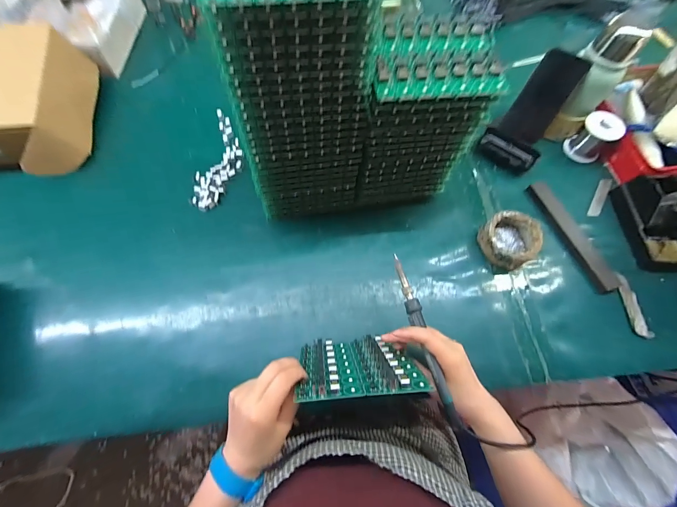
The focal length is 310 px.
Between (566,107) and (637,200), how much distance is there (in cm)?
19.9

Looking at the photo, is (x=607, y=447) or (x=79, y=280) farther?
(x=607, y=447)

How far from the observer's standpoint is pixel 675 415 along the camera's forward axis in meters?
0.761

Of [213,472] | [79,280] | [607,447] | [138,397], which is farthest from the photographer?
[607,447]

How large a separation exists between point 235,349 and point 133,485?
825 mm

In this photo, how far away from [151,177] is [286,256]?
1.012ft

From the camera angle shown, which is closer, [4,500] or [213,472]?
[213,472]

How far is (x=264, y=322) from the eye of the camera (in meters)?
0.444

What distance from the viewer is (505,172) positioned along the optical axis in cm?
56.6

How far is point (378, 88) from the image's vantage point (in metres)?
0.328

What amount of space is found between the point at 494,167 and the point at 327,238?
346 mm

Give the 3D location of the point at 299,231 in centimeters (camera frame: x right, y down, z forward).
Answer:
(-6.4, -3.6, 50.9)

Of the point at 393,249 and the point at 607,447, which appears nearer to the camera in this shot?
the point at 393,249

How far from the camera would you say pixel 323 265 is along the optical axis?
1.577 feet

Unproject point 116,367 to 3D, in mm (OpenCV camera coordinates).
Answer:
(-293, 151, 403)

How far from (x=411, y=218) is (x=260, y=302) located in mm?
287

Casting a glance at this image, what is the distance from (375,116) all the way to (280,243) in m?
0.246

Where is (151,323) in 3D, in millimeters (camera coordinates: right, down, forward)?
(-268, 100, 437)

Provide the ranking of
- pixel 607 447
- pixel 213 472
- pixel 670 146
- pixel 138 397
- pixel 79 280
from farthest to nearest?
pixel 607 447
pixel 670 146
pixel 79 280
pixel 138 397
pixel 213 472

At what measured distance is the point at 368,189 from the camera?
0.483 metres

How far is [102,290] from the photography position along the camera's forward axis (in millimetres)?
443

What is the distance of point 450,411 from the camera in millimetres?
336

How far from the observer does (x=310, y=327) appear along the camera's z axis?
0.441 m
